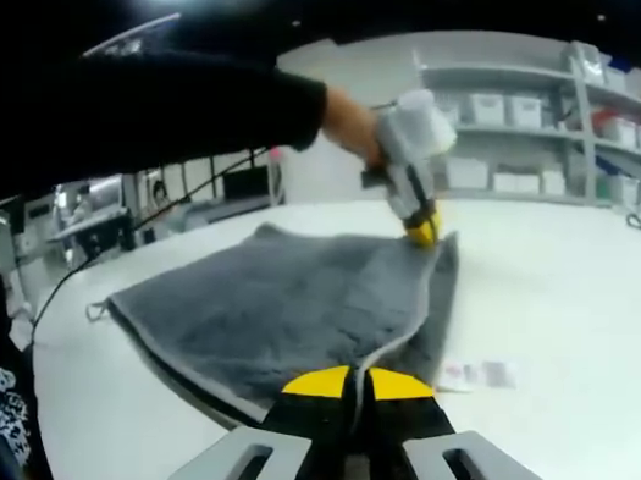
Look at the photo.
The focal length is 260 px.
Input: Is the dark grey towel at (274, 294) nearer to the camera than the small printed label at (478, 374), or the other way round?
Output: The small printed label, by the look of it.
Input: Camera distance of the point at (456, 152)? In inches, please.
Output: 88.8 in, roughly.
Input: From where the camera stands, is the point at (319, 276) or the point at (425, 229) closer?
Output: the point at (319, 276)
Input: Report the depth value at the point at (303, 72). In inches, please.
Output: Roughly 105.6 in.
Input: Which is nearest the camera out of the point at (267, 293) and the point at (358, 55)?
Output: It's the point at (267, 293).
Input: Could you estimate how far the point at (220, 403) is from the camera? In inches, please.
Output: The point at (220, 403) sits about 4.3 in away.
